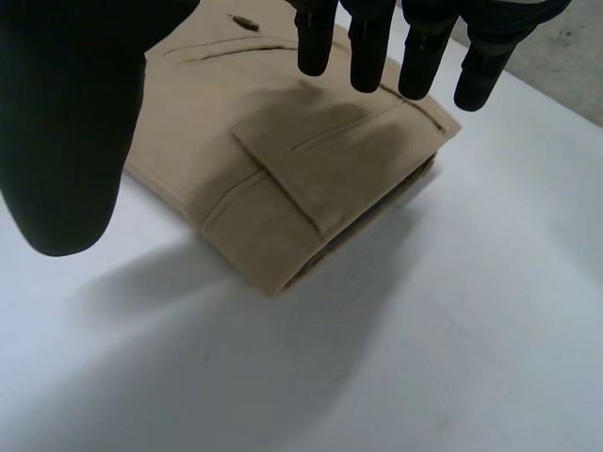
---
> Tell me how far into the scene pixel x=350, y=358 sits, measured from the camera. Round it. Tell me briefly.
Approximately 14cm.
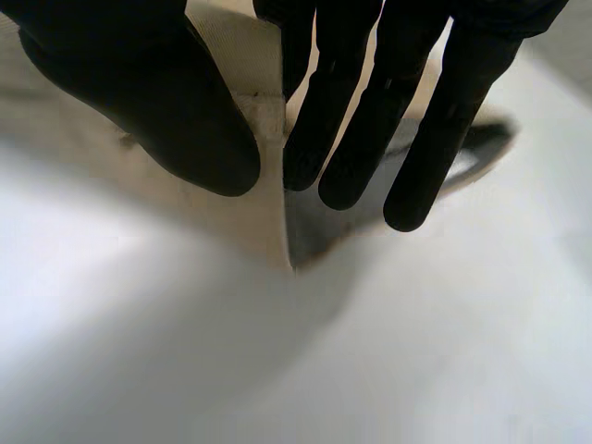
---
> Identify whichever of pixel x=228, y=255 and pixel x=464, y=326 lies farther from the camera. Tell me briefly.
Pixel x=464, y=326.
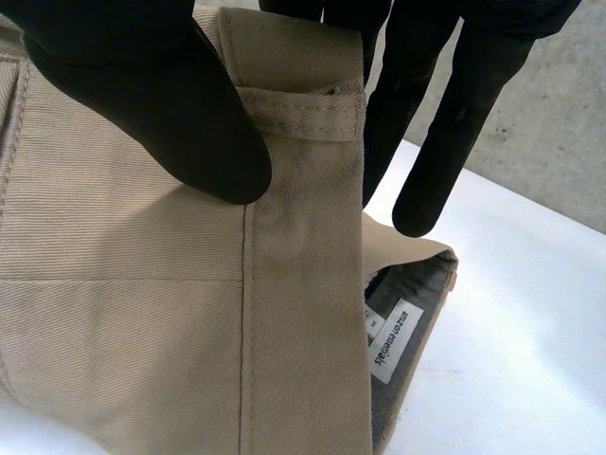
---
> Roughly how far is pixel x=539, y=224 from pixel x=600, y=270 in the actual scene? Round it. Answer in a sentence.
The distance is about 9cm.
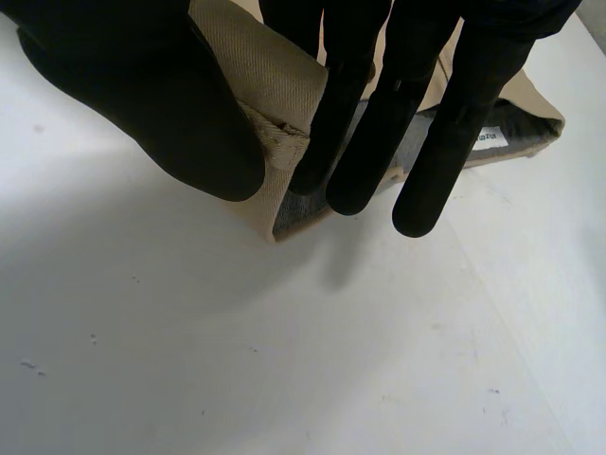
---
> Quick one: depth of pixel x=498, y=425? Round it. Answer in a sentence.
That's 18cm.
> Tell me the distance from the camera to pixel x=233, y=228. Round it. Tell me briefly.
Roughly 15cm from the viewpoint.
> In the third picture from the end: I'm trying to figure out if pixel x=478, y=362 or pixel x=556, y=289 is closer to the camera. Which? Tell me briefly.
Pixel x=478, y=362, it seems.
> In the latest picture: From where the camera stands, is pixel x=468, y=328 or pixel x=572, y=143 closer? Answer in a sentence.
Pixel x=468, y=328 is closest.
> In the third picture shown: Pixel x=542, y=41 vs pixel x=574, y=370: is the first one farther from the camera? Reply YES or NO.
YES
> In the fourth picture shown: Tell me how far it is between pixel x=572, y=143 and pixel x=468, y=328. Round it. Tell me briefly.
26cm
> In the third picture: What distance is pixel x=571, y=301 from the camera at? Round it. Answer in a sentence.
I'd say 32cm.
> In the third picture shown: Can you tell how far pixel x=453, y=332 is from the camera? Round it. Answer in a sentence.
I'd estimate 24cm.
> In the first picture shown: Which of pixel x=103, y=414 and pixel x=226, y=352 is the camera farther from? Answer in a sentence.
My answer is pixel x=226, y=352.
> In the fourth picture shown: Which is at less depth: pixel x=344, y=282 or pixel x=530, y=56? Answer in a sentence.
That's pixel x=344, y=282.
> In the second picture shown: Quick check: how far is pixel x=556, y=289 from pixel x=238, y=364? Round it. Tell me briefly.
23cm or so.
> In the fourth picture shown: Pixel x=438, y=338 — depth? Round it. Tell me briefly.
Roughly 18cm.
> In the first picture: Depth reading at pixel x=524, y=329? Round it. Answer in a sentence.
It's about 19cm away.
